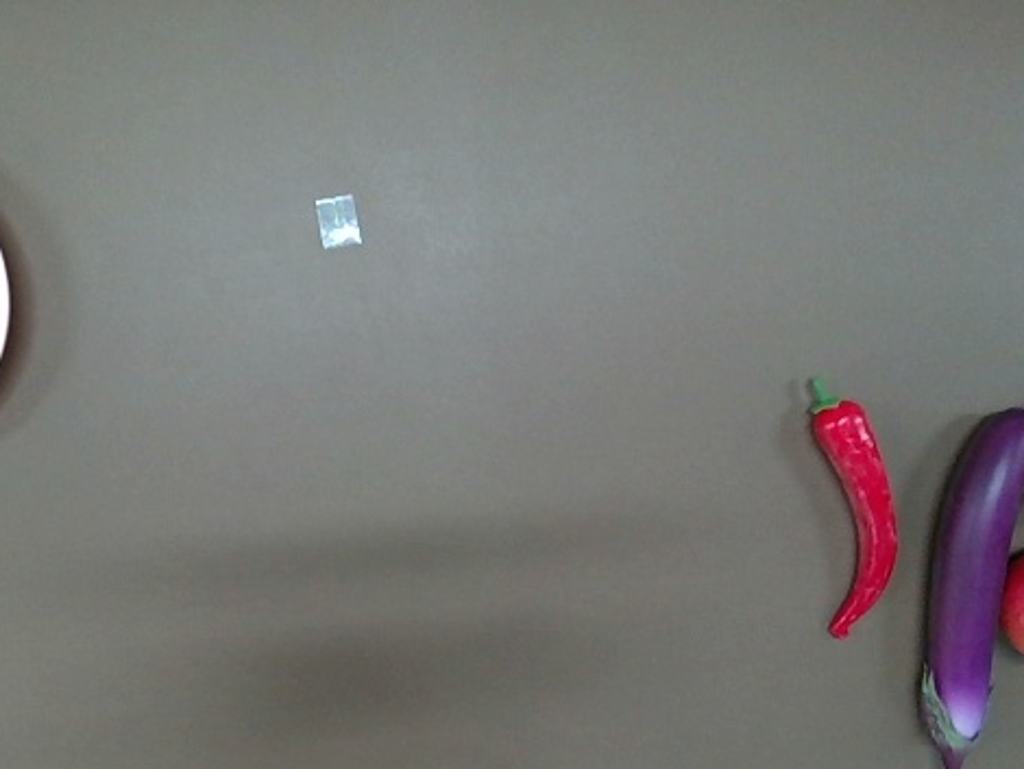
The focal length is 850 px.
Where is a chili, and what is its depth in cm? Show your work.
Pixel: (846, 438)
Edge pixels: (848, 401), (865, 614)
Size in the image = √((865 − 848)² + (614 − 401)²) = 214 px
Real size ≈ 14.4 cm
Depth = focal length × real size ÷ size in the image = 850 × 14.4 ÷ 214 = 57.2 cm
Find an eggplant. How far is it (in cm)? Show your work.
Pixel: (981, 504)
Edge pixels: (937, 747), (1002, 409)
Size in the image = √((1002 − 937)² + (747 − 409)²) = 344 px
Real size ≈ 22.8 cm
Depth = focal length × real size ÷ size in the image = 850 × 22.8 ÷ 344 = 56.3 cm
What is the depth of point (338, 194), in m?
0.528
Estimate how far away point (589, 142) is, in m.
0.522
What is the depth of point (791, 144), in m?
0.522
